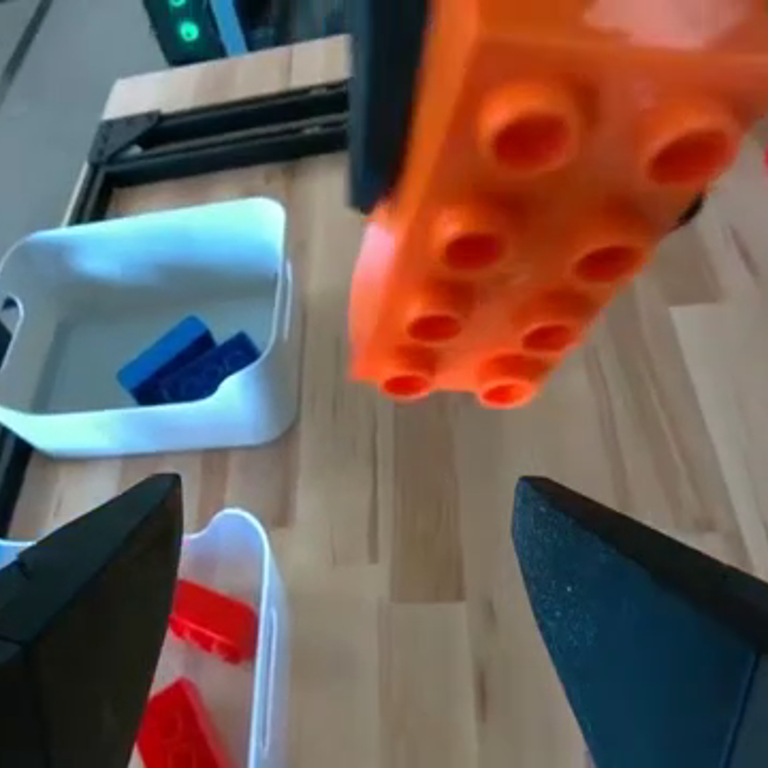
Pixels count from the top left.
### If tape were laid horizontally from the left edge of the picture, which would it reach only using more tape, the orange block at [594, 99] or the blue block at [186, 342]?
the orange block

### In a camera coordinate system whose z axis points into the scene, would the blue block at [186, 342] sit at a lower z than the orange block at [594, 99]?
no

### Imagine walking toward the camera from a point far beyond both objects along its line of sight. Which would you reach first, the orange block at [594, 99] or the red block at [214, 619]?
the red block

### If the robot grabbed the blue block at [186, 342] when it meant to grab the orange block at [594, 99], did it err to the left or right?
left

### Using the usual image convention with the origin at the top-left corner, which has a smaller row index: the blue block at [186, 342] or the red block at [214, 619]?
the blue block

